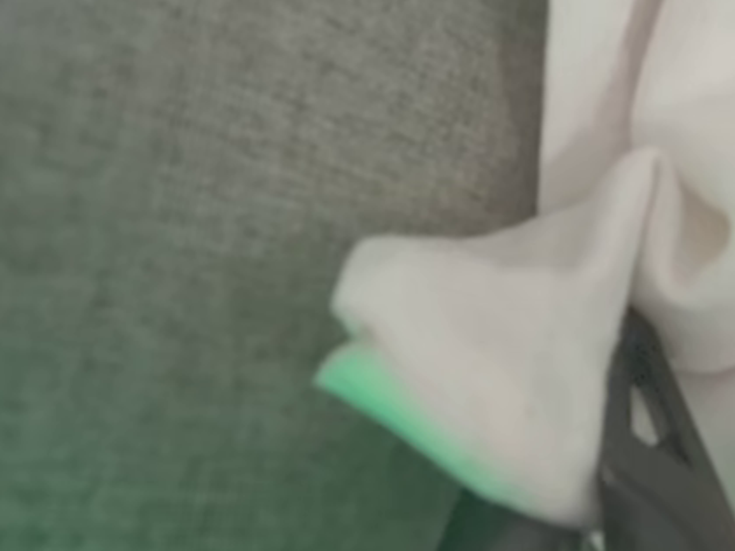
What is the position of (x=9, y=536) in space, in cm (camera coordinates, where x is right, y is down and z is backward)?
(-2.8, 2.1, -8.1)

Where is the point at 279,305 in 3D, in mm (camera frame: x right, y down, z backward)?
(-8, 3, -88)

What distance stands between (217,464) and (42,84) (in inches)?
1.45

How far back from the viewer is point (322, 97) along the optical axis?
88 millimetres

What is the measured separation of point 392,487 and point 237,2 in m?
0.052

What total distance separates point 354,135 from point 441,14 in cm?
1.7

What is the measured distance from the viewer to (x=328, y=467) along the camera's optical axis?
9.3 cm

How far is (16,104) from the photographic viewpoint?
0.251 feet

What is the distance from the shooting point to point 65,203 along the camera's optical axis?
0.079 m

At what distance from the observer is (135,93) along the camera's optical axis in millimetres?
80

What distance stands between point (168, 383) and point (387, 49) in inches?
1.50

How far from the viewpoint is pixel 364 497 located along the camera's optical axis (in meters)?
0.095

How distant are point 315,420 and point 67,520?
0.022 m

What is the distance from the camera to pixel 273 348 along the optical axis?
0.291ft

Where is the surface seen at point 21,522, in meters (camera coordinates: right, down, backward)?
(-0.027, 0.020, -0.081)

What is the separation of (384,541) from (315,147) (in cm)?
4.2

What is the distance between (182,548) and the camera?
0.087 metres

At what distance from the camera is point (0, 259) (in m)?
0.077
